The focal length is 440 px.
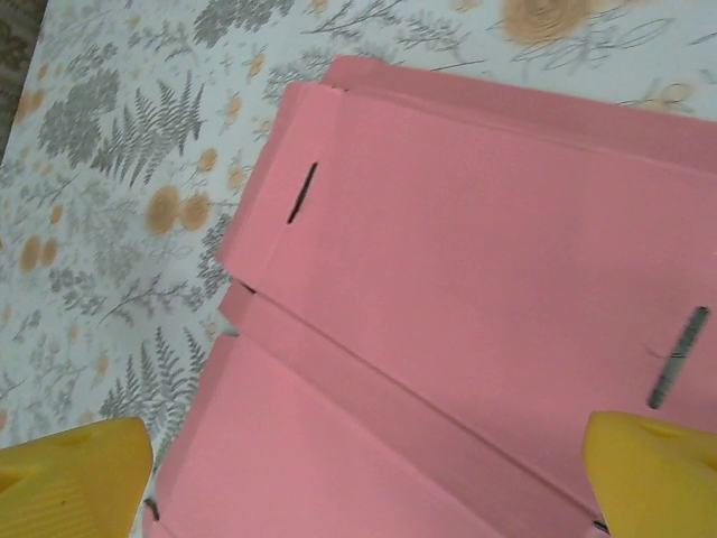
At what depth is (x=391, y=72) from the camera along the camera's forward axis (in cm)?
25.2

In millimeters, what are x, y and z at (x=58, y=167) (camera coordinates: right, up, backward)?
(-317, 106, -453)

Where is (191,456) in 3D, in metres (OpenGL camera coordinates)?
(-0.107, -0.118, -0.272)

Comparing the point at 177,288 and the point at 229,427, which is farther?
the point at 177,288

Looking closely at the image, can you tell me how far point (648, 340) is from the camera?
0.164 meters

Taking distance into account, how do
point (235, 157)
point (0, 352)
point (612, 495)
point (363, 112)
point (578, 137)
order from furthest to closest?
point (0, 352) → point (235, 157) → point (363, 112) → point (578, 137) → point (612, 495)

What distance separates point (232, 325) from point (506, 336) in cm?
17.1

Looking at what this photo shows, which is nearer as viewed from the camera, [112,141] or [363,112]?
[363,112]

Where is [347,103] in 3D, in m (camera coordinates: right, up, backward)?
(-0.008, 0.098, -0.260)

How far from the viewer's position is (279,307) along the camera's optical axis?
25.7 cm

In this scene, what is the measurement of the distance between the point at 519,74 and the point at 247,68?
20.2cm

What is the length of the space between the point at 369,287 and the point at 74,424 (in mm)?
286

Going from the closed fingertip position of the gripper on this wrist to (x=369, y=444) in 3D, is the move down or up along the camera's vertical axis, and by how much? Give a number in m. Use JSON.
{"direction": "down", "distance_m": 0.051}

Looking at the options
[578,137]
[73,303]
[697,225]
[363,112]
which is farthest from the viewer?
[73,303]

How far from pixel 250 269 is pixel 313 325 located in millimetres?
56

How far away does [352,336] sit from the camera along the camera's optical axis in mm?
231

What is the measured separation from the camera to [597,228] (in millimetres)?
181

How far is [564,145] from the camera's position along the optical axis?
19.4 cm

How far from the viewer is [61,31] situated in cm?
52.0

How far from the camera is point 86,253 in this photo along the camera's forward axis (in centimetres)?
38.9

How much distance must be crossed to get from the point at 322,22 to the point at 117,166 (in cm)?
23.0

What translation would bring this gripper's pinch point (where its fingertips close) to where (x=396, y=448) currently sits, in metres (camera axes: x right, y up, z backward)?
(0.015, -0.050, -0.114)

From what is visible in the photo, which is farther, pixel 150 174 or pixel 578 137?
pixel 150 174

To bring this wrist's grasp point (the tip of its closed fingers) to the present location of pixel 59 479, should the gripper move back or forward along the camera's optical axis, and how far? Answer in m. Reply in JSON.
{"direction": "back", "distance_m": 0.026}

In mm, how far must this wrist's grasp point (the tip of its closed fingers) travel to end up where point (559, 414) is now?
115

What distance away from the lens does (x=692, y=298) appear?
0.524 feet

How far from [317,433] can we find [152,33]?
1.289 feet
